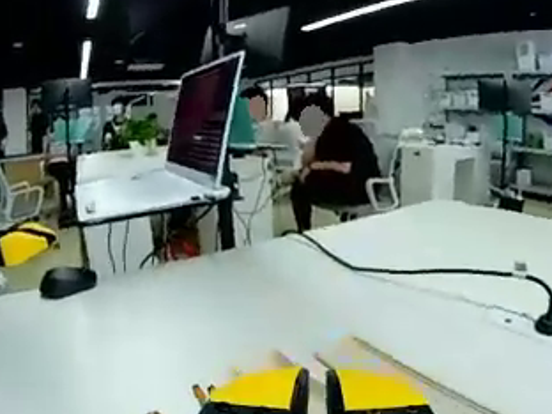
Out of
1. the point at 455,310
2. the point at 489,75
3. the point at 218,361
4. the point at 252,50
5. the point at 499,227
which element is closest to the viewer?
the point at 218,361

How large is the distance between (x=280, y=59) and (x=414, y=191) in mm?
2083

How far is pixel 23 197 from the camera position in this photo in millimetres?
2712

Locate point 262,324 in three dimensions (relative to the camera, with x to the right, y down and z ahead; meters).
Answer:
(-0.018, 0.142, 0.437)

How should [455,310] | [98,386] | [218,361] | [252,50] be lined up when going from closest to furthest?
[98,386] < [218,361] < [455,310] < [252,50]

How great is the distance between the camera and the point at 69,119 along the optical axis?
3737mm

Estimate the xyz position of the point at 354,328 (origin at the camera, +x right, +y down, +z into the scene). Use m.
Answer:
(0.090, 0.143, 0.417)

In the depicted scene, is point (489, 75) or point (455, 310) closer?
point (455, 310)

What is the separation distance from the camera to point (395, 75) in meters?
5.182

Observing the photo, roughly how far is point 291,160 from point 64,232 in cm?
246.1

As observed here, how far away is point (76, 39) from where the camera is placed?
4753 mm

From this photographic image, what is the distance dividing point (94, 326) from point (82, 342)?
0.130ft

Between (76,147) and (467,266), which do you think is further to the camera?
(76,147)

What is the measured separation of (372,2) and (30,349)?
15.943 feet

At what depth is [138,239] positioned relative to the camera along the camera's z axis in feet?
6.323

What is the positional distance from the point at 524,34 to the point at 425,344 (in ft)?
17.479

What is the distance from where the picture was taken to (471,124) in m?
4.567

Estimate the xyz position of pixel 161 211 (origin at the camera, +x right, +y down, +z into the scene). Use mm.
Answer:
(-183, 7, 579)

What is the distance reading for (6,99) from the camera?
438.4 centimetres

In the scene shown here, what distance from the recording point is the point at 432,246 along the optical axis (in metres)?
0.667

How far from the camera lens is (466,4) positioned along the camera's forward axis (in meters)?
4.111

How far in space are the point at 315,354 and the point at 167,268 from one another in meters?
0.344
